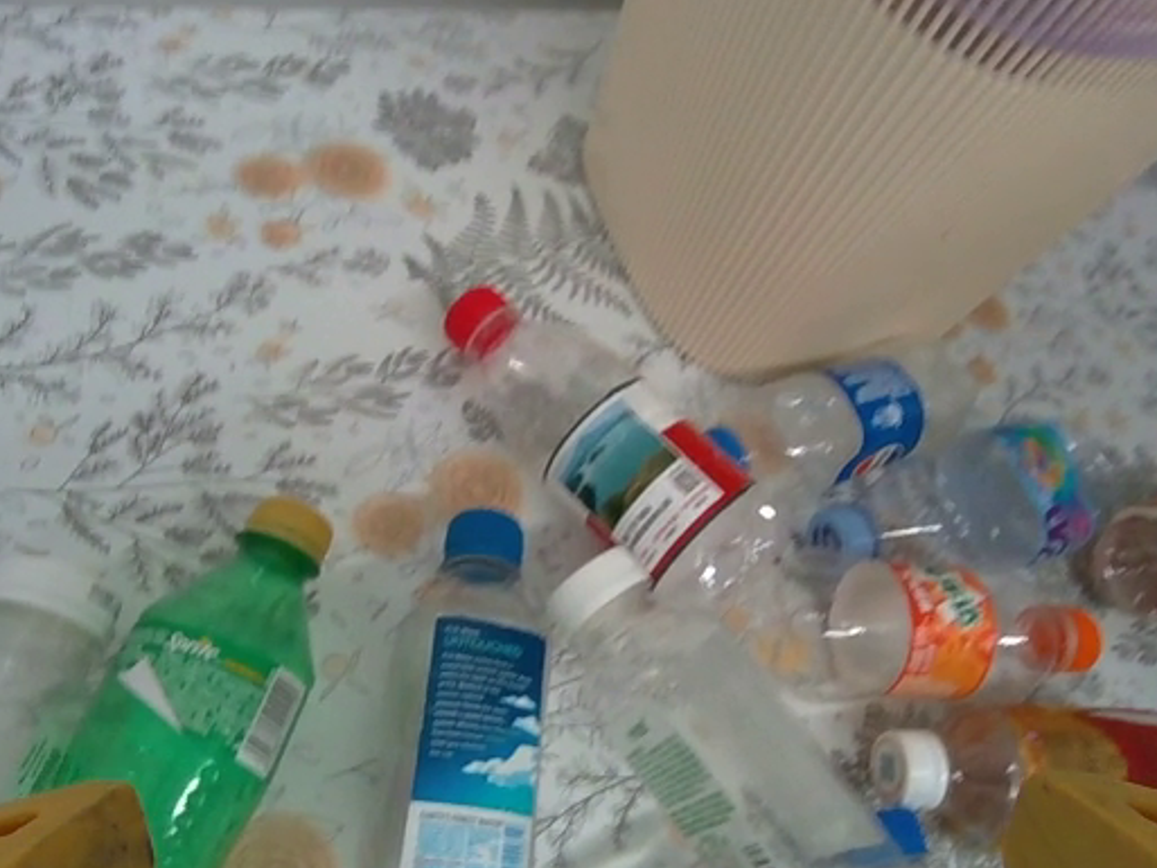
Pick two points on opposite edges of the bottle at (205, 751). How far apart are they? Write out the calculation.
Physical size: about 5.7 cm
Edge pixels: (94, 703), (269, 779)
Size in pixels = sqrt((269 - 94)^2 + (779 - 703)^2) = 191 px
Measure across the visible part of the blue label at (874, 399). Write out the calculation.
Physical size: about 5.0 cm
Edge pixels: (870, 360), (883, 466)
Size in pixels = sqrt((883 - 870)^2 + (466 - 360)^2) = 107 px
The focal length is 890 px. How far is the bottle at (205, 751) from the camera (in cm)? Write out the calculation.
Distance = focal length * physical size / size in pixels = 890 * 5.7 / 191 = 26.6 cm
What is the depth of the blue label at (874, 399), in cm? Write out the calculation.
Distance = focal length * physical size / size in pixels = 890 * 5.0 / 107 = 41.6 cm
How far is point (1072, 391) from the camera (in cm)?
53.9
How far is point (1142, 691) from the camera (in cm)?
44.3
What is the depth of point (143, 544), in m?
0.341
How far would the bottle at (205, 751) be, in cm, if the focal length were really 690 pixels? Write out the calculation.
Distance = focal length * physical size / size in pixels = 690 * 5.7 / 191 = 20.6 cm
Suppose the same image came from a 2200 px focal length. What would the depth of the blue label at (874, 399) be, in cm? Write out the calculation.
Distance = focal length * physical size / size in pixels = 2200 * 5.0 / 107 = 102.8 cm
